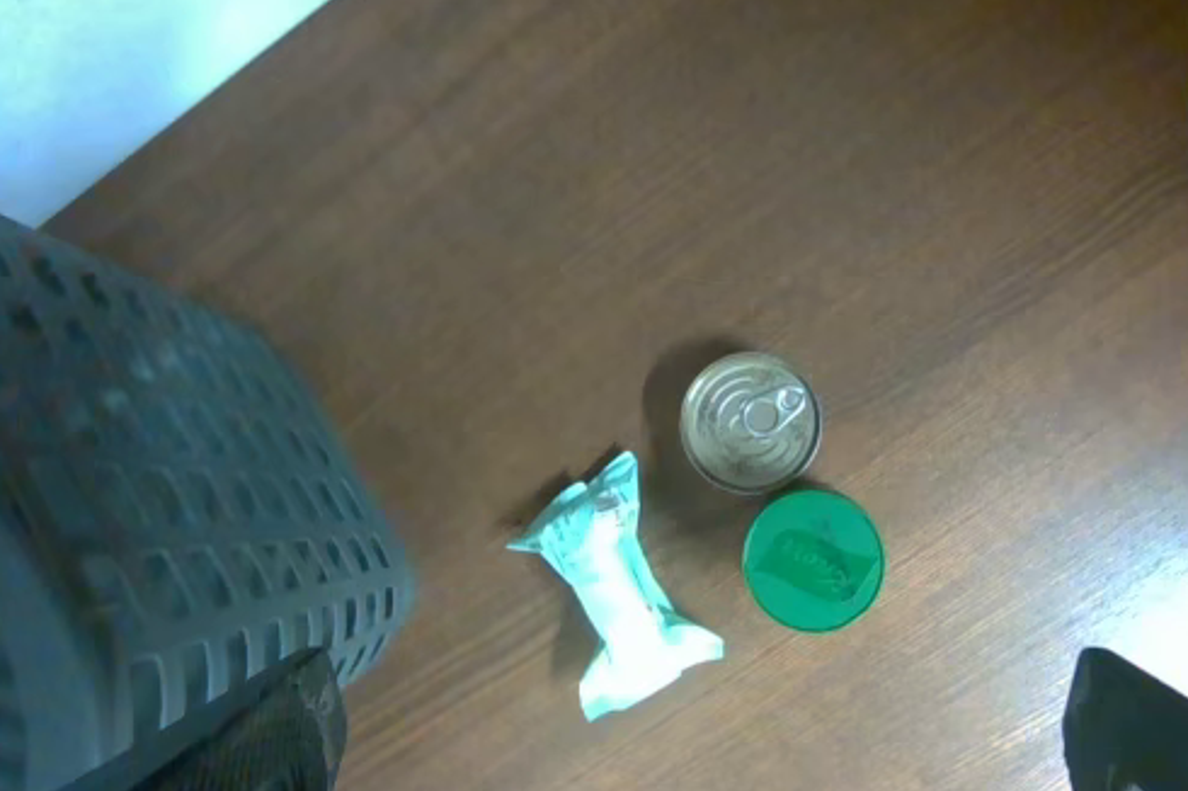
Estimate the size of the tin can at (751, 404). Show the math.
True size ≈ 7.6 cm
Endpoints: (751, 353), (751, 493)
Apparent size = 493 − 353 = 140 px
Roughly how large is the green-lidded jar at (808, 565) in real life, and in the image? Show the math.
True size ≈ 6.5 cm
Endpoints: (764, 610), (864, 510)
Apparent size = √((864 − 764)² + (610 − 510)²) = 141 px
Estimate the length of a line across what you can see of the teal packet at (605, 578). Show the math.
True size ≈ 11.9 cm
Endpoints: (565, 492), (658, 689)
Apparent size = √((658 − 565)² + (689 − 492)²) = 218 px
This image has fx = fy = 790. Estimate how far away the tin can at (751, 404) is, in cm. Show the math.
Distance = focal length × true size / apparent size = 790 × 7.6 / 140 = 42.9 cm
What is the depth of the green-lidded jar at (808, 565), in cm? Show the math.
Distance = focal length × true size / apparent size = 790 × 6.5 / 141 = 36.4 cm
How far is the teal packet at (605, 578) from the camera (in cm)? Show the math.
Distance = focal length × true size / apparent size = 790 × 11.9 / 218 = 43.1 cm
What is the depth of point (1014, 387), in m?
0.441
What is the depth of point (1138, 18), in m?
0.450
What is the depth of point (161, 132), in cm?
51.5
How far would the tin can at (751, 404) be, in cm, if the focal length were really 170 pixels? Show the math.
Distance = focal length × true size / apparent size = 170 × 7.6 / 140 = 9.2 cm
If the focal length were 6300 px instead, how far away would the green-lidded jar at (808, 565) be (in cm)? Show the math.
Distance = focal length × true size / apparent size = 6300 × 6.5 / 141 = 290.4 cm
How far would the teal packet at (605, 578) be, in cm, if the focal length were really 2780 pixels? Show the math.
Distance = focal length × true size / apparent size = 2780 × 11.9 / 218 = 151.8 cm
